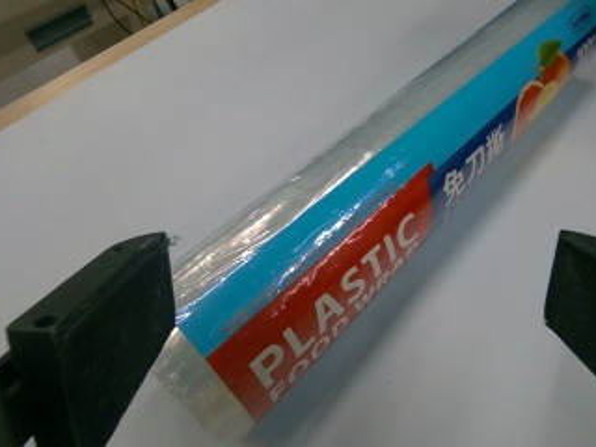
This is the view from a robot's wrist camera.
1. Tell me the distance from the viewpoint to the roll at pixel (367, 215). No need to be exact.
15 centimeters.
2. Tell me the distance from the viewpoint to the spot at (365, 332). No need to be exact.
17 centimeters.
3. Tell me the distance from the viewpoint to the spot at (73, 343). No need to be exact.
6 centimeters.
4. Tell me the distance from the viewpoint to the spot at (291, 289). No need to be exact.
13 centimeters.
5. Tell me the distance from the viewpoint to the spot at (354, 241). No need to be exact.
14 centimeters.
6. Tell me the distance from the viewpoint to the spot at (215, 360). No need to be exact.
12 centimeters.
